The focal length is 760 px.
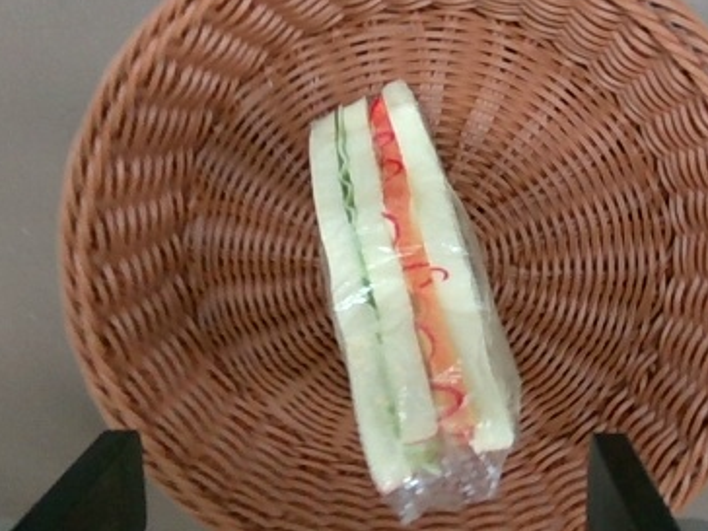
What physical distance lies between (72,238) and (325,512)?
167 mm

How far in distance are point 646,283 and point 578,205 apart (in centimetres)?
4.7

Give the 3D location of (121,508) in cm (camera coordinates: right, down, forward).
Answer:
(-4.2, 4.4, 14.8)

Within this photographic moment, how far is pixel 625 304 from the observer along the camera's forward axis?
13.07 inches

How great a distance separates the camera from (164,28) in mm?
283

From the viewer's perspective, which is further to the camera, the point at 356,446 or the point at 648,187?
the point at 356,446

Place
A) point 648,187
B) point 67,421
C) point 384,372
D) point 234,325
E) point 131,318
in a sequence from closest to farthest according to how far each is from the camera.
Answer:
point 384,372 < point 648,187 < point 131,318 < point 234,325 < point 67,421

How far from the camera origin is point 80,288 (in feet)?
1.045

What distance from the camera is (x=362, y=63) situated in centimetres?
31.8

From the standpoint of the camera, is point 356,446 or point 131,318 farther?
point 356,446

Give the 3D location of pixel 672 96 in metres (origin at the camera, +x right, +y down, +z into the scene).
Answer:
(0.124, -0.066, 0.279)

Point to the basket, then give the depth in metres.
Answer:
(617, 135), 0.312 metres

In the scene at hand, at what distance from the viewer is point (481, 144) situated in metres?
0.321

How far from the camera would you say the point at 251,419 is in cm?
37.3

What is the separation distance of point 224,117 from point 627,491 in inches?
10.15

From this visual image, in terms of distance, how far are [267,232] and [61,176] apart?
10.4 cm

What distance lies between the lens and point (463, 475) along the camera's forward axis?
0.806ft

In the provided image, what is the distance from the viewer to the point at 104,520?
0.139 m
